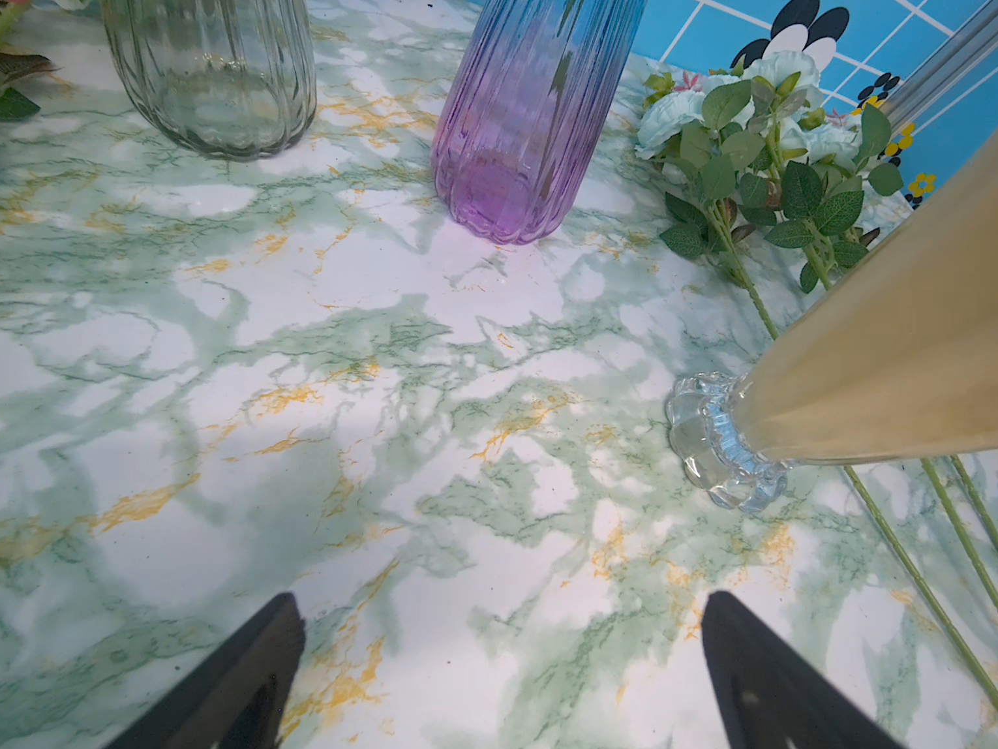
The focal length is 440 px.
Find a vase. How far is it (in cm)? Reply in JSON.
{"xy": [549, 50], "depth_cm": 23.8}
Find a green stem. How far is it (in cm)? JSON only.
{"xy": [967, 482], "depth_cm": 36.8}
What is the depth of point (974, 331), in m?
0.15
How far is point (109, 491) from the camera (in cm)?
17.9
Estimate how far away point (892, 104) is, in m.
0.68
